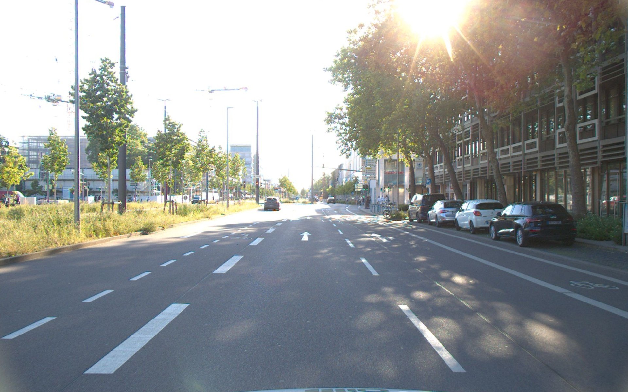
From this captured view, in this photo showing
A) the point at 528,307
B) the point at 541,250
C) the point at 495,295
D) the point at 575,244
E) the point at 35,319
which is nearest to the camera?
the point at 35,319

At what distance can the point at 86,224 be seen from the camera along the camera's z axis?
1658 centimetres

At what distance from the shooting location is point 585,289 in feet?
30.1

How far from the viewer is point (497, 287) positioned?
914 cm

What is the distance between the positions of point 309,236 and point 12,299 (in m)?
13.3

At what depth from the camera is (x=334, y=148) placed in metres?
52.9

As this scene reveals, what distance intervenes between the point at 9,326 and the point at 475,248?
13585mm

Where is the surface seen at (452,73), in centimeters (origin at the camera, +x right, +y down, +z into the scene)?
(680, -583, 2689)

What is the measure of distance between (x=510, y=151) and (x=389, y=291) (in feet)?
119

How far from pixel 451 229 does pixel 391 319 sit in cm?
2077

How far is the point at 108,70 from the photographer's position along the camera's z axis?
64.9 ft

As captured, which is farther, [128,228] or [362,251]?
[128,228]

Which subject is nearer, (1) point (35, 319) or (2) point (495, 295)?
(1) point (35, 319)

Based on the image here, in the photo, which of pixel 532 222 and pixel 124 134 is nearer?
pixel 532 222

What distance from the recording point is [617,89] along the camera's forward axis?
30208 millimetres

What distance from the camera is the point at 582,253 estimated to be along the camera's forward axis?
49.1ft

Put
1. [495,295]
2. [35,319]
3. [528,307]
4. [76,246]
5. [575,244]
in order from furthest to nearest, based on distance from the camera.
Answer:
[575,244]
[76,246]
[495,295]
[528,307]
[35,319]

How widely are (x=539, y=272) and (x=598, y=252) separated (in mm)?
5130

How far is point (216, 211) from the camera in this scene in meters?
38.3

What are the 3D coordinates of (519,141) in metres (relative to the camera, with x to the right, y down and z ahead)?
(15.09, -3.66, 39.74)

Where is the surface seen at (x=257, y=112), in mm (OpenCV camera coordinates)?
(-8764, -10844, 75085)

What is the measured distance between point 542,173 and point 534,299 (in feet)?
109

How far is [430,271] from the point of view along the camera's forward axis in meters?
11.1
